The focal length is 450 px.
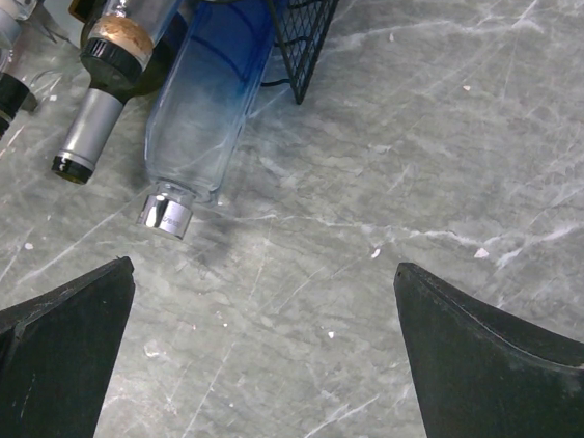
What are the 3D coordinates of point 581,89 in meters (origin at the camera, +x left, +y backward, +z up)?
(-0.223, -0.350, 0.100)

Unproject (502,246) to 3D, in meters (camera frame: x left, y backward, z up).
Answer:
(-0.151, -0.327, -0.020)

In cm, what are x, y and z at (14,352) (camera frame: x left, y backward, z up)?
(5.2, -8.3, -2.5)

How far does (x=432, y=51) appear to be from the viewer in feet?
1.23

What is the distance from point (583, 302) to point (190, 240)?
0.943ft

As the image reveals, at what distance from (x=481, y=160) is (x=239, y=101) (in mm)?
189

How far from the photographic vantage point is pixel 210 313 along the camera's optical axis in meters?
0.34

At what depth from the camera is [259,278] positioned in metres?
0.34

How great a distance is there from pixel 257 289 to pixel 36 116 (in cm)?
27.0

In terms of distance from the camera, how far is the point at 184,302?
0.35 metres

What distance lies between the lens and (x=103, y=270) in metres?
0.13

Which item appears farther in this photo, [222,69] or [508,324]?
[222,69]

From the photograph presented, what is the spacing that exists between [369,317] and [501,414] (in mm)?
252

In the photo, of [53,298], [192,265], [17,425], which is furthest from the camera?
[192,265]

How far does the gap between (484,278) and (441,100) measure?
0.473 feet

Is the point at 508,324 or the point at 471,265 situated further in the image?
the point at 471,265

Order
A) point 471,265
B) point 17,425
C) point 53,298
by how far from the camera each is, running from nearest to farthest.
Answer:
point 17,425 < point 53,298 < point 471,265

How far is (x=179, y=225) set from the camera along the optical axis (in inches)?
11.85

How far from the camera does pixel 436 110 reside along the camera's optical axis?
0.36 meters

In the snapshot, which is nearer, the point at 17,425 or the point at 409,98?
the point at 17,425

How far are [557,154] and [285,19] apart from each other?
0.25 meters

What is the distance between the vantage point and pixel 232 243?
35.5cm

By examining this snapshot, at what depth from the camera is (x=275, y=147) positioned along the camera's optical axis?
1.218ft
